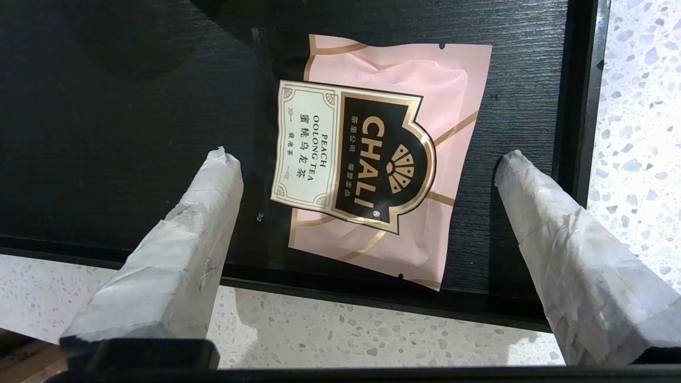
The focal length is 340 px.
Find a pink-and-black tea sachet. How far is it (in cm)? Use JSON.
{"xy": [372, 160], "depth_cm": 12.9}
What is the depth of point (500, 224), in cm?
13.1
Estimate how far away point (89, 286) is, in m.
0.20
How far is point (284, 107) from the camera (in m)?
0.14
